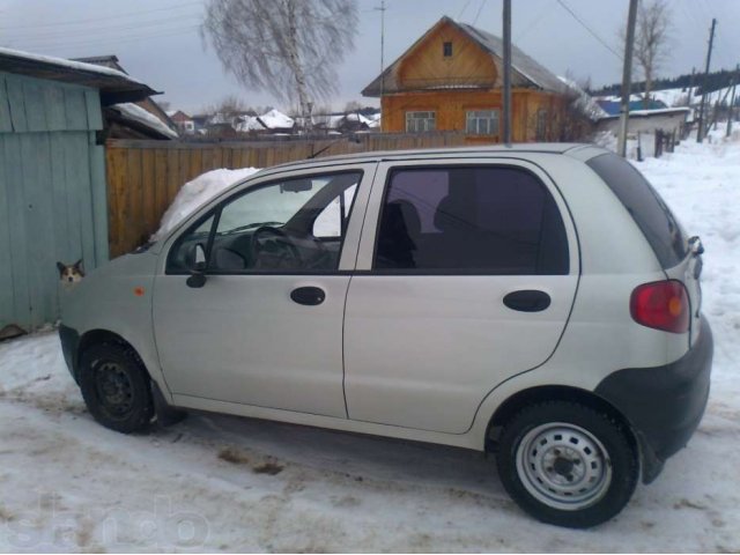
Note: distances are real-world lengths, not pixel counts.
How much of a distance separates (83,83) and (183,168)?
3152mm

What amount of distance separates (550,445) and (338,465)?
1.35 metres

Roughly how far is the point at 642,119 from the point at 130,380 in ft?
136

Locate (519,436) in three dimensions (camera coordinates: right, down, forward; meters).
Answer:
(0.70, 0.74, 3.36)

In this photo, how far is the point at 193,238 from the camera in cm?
429

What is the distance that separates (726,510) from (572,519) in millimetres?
812

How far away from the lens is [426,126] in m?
33.9

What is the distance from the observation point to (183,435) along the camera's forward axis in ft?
15.2

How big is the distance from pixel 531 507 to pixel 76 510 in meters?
2.26

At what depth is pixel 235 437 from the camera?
461 centimetres

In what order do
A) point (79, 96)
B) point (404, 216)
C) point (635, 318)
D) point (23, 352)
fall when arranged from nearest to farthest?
point (635, 318) → point (404, 216) → point (23, 352) → point (79, 96)

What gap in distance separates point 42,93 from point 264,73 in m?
29.9

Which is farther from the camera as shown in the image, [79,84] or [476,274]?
[79,84]

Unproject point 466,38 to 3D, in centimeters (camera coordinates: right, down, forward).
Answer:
(442, -1093, 3284)

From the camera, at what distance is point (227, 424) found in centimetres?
481

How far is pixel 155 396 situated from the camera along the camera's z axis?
4.43 metres

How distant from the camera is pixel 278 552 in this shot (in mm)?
3256

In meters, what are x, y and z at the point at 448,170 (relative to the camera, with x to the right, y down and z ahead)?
(0.39, -0.54, 3.62)

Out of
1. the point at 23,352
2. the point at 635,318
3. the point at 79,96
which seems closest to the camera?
the point at 635,318

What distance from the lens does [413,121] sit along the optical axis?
112 feet

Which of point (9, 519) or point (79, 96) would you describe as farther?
point (79, 96)

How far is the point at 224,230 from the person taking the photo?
4.34 meters
